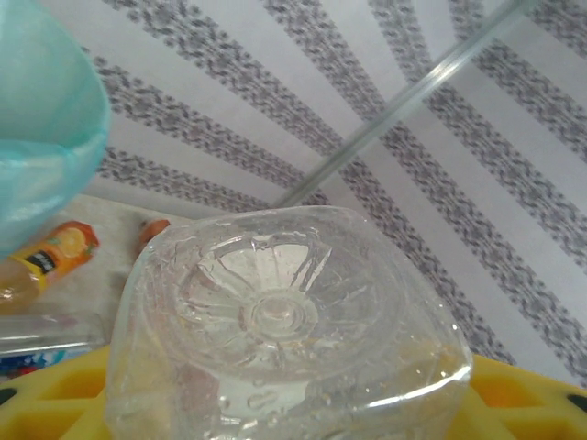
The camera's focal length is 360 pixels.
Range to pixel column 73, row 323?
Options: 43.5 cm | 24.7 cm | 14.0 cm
43.5 cm
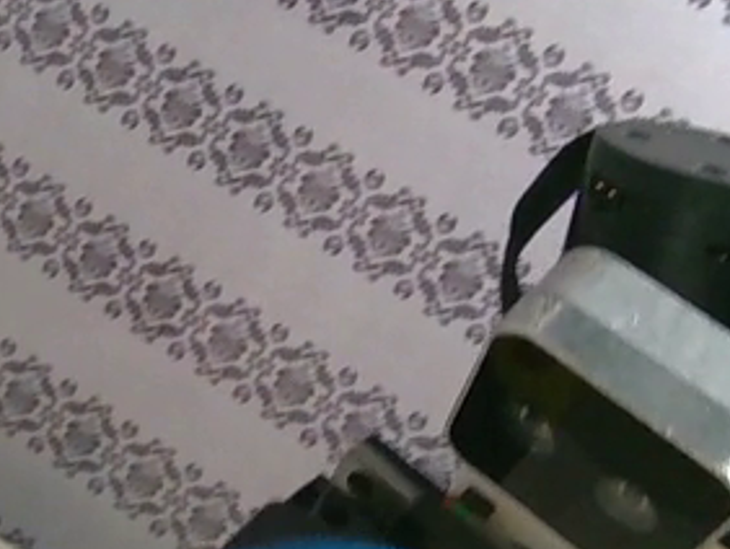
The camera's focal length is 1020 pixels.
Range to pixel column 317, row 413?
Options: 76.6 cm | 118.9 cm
76.6 cm
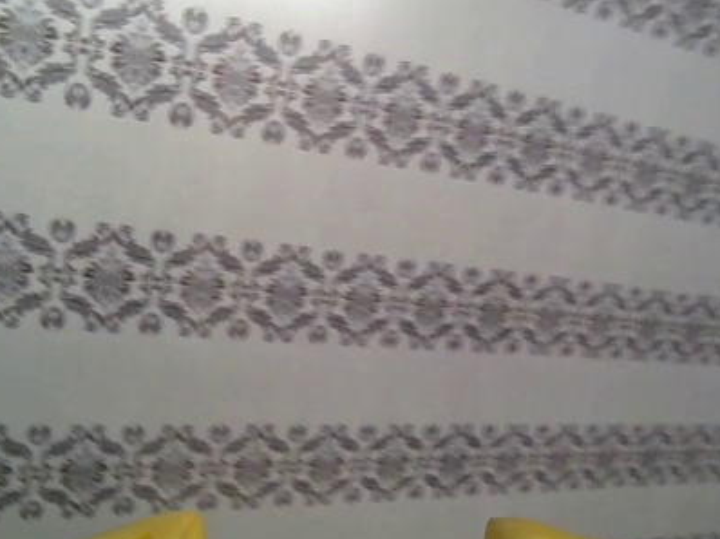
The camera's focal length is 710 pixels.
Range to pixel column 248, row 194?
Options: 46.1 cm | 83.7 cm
46.1 cm
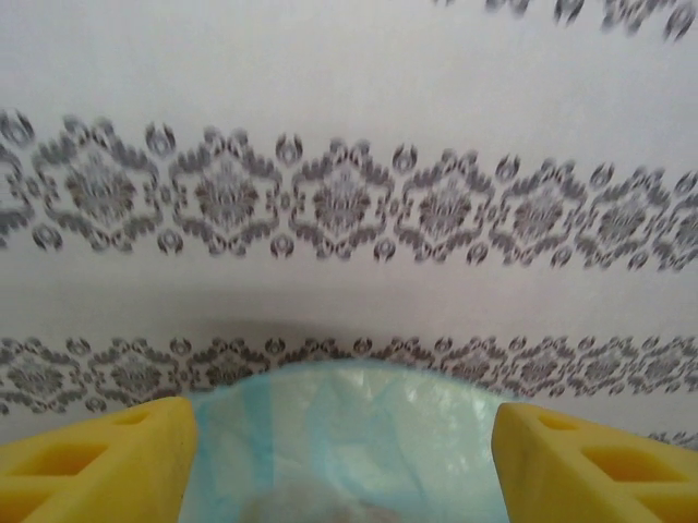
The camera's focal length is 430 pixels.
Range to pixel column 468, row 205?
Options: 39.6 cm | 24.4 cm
24.4 cm
